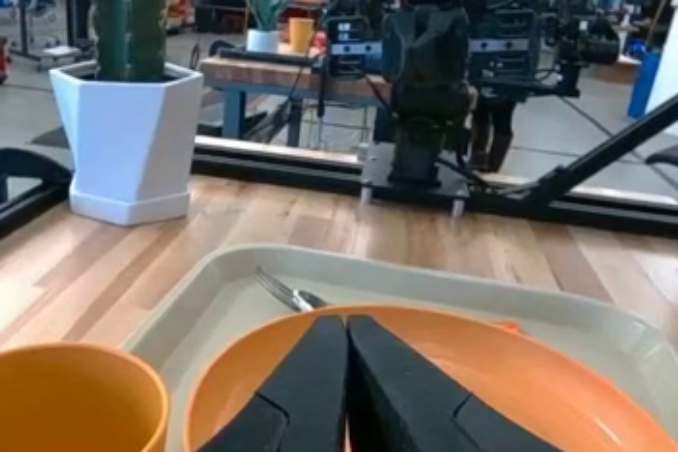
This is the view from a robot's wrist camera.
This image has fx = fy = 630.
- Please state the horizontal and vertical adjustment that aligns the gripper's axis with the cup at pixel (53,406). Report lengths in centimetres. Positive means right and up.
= (-9.6, -7.7)
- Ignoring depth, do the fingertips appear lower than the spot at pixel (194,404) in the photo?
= no
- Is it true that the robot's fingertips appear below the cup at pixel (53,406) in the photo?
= no
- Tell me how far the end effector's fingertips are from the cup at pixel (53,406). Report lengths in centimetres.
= 15.4
